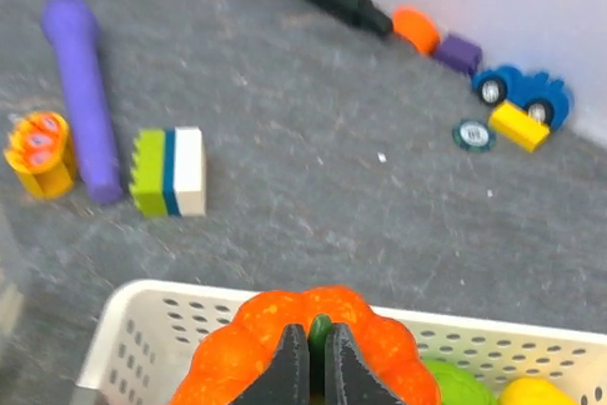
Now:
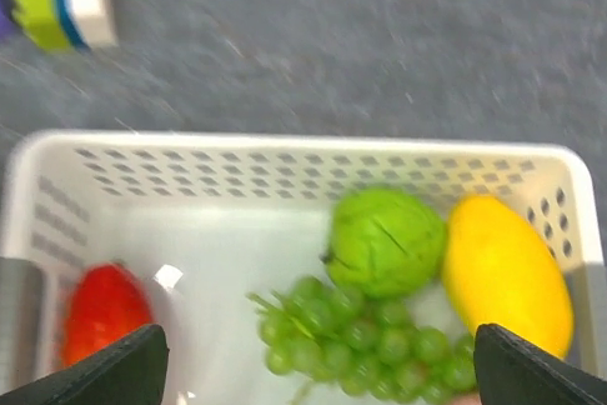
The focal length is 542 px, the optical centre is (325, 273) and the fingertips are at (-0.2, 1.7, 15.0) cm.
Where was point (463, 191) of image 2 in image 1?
[516, 372]
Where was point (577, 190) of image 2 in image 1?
out of view
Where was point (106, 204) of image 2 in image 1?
[173, 351]
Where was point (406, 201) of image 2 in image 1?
[461, 376]
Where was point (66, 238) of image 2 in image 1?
[135, 377]
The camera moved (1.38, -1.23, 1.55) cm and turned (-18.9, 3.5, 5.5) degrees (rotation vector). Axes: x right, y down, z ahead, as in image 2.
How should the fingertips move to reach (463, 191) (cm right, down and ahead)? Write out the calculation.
Match in image 1: (516, 372)
Lens distortion: small
Corrected for the turn = (516, 372) rotated by (18.9, -3.5, -5.5) degrees = (479, 175)
Shift in x = 479 - 463 = 16 px
Pixels from centre = 479 - 325 = 154 px
Depth = (focal length · move right - pixels from centre · move ahead) / shift = (542 · 1.38 - 154 · 1.55) / 16 = (747.96 - 238.7) / 16 = 509.26 / 16 = 31.8 cm
Right of the camera = (x - centre x) · depth / focal length = (463 - 325) · 31.8 / 542 = 8.1 cm
Down from the camera = (y - centre y) · depth / focal length = (191 - 273) · 31.8 / 542 = -4.8 cm
From the fingertips = (right, down, depth) - fingertips = (8.1, -4.8, 31.8) - (-0.2, 1.7, 15.0) = (8.3, -6.5, 16.8) cm
Would closing now pinch that exact spot? no
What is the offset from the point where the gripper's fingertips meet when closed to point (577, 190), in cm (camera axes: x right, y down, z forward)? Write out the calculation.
Match in image 1: out of view, so can't triangulate
Estimated depth ≈ 28.6 cm
Right of the camera = (x - centre x) · depth / focal length = (577 - 325) · 28.6 / 542 = 13.3 cm
Down from the camera = (y - centre y) · depth / focal length = (190 - 273) · 28.6 / 542 = -4.4 cm
From the fingertips = (right, down, depth) - fingertips = (13.3, -4.4, 28.6) - (-0.2, 1.7, 15.0) = (13.5, -6.1, 13.6) cm
Would closing now pinch that exact spot? no
